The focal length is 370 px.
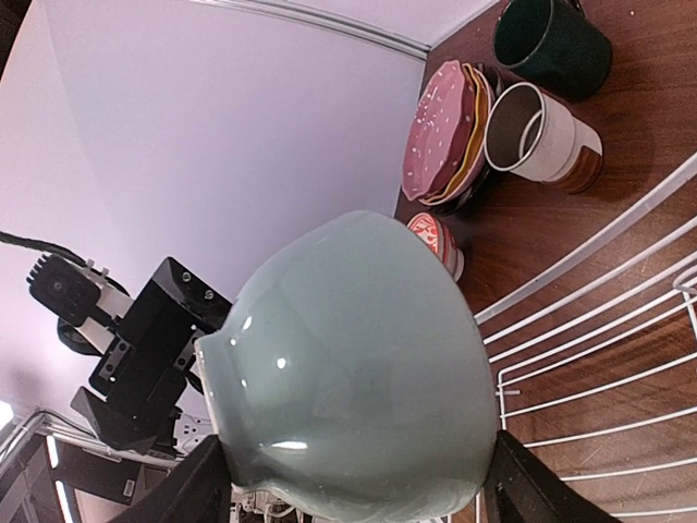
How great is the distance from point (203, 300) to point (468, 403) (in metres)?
0.190

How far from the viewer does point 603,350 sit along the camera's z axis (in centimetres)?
23.2

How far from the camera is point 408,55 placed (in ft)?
2.387

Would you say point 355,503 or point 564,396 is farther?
point 564,396

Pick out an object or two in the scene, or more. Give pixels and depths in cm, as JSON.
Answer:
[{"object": "bowl", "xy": [349, 414], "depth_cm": 8.2}]

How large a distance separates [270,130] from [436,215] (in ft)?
1.256

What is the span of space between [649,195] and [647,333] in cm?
10.2

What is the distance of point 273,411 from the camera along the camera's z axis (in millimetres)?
85

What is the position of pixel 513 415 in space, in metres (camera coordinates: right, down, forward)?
(0.153, 0.150, 0.310)

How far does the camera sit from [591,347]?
9.61 inches

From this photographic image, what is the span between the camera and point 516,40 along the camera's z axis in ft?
0.975

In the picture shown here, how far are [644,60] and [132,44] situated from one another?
833mm

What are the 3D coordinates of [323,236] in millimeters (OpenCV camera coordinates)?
(-9, -6, 107)

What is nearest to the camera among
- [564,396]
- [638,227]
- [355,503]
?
[355,503]

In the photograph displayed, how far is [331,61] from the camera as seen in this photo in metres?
0.691

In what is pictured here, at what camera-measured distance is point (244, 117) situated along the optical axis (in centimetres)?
66.4

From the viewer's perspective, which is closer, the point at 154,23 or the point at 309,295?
the point at 309,295

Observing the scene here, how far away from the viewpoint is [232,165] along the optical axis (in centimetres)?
67.1
